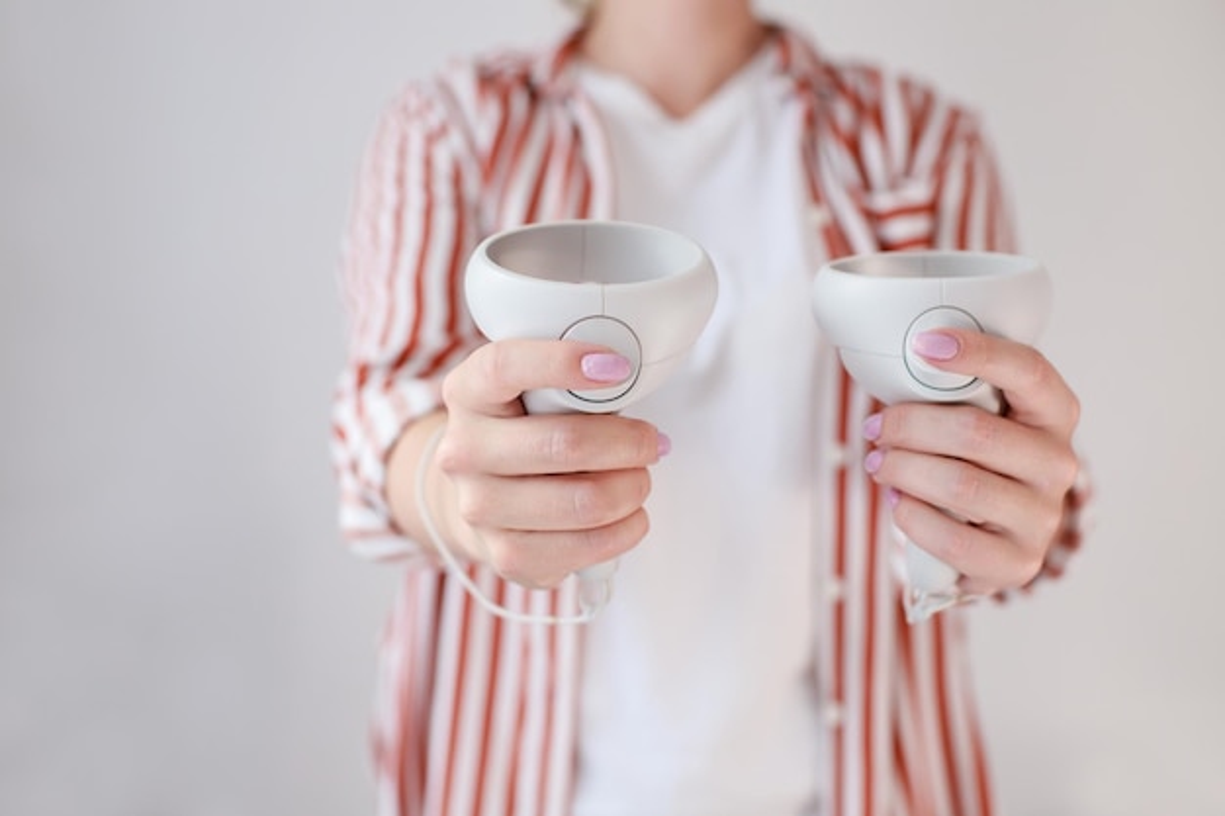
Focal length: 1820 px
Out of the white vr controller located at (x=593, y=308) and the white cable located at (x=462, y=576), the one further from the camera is the white cable.
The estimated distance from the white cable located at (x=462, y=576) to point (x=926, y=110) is 385 millimetres.
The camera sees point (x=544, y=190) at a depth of 865 millimetres.
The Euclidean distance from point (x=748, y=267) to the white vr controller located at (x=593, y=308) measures 295 millimetres.
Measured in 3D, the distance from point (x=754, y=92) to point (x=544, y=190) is 127 millimetres.
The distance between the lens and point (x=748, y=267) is 866 millimetres.
